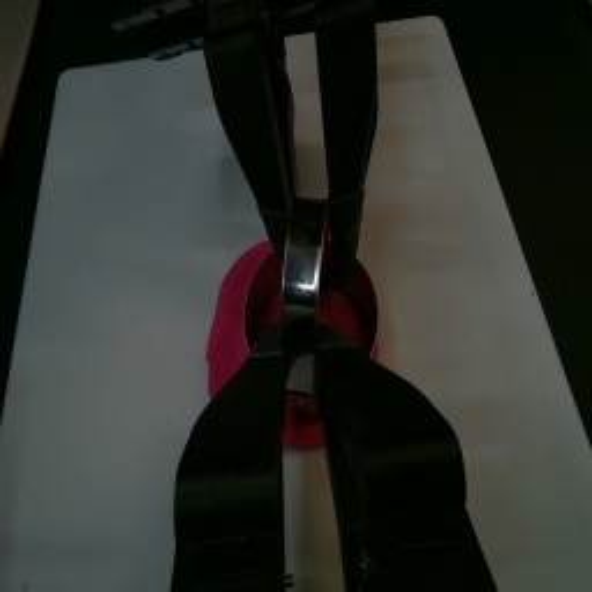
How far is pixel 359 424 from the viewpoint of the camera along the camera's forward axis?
0.084 metres

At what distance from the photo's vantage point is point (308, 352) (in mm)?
119

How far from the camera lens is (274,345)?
120 mm

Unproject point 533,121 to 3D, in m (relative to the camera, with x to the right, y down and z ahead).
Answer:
(0.121, -0.067, 0.183)

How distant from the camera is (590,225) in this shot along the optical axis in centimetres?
16.7

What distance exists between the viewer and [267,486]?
2.77 inches

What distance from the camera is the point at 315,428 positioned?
146mm

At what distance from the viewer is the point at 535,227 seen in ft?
0.547

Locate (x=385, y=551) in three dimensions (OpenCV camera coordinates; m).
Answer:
(0.017, 0.038, 0.070)

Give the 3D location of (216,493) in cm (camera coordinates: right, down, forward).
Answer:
(-1.6, 2.9, 7.0)

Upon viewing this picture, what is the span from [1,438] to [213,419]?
11.3 cm

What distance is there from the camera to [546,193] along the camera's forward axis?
0.171m

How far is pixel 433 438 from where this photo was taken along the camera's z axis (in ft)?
0.246
